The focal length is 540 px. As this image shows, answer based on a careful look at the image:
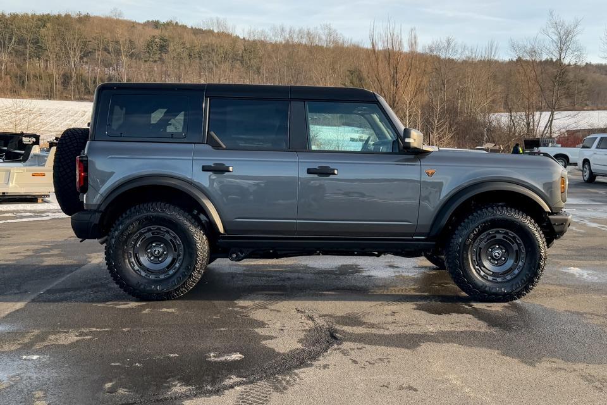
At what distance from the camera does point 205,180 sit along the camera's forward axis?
16.7ft

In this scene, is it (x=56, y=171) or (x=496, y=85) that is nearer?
(x=56, y=171)

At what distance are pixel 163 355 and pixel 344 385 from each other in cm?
136

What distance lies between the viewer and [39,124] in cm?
4456

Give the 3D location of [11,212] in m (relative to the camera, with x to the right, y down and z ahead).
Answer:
(-6.38, 0.23, 11.73)

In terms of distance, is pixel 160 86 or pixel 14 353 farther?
pixel 160 86

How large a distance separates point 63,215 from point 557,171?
9886mm

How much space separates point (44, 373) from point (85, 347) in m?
0.48

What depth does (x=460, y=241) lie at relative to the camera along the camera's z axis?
5199mm

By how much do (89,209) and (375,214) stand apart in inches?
108

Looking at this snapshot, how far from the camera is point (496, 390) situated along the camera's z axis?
337cm

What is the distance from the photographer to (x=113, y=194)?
508 centimetres

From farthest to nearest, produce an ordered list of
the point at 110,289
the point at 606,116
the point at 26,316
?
the point at 606,116, the point at 110,289, the point at 26,316

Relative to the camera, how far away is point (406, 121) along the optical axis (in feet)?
71.5

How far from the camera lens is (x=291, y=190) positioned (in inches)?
201

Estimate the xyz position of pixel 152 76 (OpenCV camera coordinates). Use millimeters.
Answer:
(-19951, -16689, 71188)

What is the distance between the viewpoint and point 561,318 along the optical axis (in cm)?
480

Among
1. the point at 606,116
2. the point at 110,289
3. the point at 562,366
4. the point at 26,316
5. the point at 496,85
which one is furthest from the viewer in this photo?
the point at 606,116

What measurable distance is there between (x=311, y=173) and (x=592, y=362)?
108 inches

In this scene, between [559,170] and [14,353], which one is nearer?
[14,353]

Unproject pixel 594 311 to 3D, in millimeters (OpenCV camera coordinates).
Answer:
(2718, 1018, 5023)

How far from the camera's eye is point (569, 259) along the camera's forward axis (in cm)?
732

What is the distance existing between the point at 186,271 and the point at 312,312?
50.1 inches
